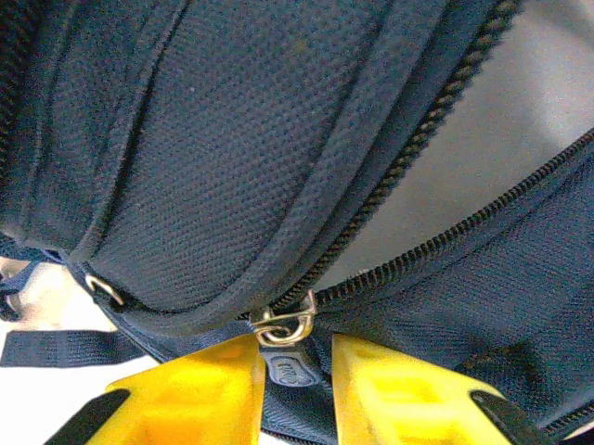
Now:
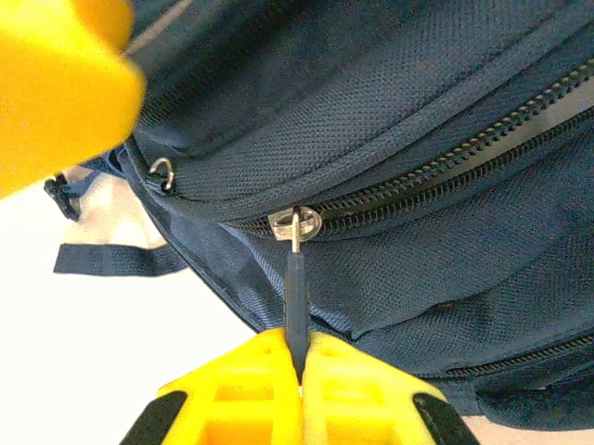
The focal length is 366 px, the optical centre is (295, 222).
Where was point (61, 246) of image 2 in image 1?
[8, 334]
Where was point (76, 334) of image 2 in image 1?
[31, 441]
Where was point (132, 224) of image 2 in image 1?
[87, 305]
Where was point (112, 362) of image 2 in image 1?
out of view
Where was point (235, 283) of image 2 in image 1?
hidden
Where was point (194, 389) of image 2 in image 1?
on the gripper
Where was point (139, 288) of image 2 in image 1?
[101, 377]
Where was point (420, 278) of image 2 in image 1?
hidden
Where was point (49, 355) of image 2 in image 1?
out of view
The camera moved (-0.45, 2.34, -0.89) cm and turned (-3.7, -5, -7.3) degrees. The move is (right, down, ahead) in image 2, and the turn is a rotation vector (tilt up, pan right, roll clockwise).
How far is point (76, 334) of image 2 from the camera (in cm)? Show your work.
In image 1: (31, 441)
Lens distortion: small
Without the rotation = (31, 441) rotated by (3.7, 5, 7.3) degrees = (63, 369)
Parallax in y = 369 − 334 = 35 px
Pixels from centre = 369 − 222 = 147 px
Depth = (focal length × move down − pixels from centre × move ahead) ÷ parallax = (366 × 2.34 − 147 × (-0.89)) ÷ 35 = (856.44 − (-130.83)) ÷ 35 = 987.27 ÷ 35 = 28.2 cm
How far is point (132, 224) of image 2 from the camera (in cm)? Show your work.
In image 1: (87, 305)
Lens distortion: small
Without the rotation = (87, 305) rotated by (3.7, 5, 7.3) degrees = (122, 254)
Parallax in y = 254 − 224 = 30 px
Pixels from centre = 254 − 222 = 32 px
Depth = (focal length × move down − pixels from centre × move ahead) ÷ parallax = (366 × 2.34 − 32 × (-0.89)) ÷ 30 = (856.44 − (-28.48)) ÷ 30 = 884.92 ÷ 30 = 29.5 cm
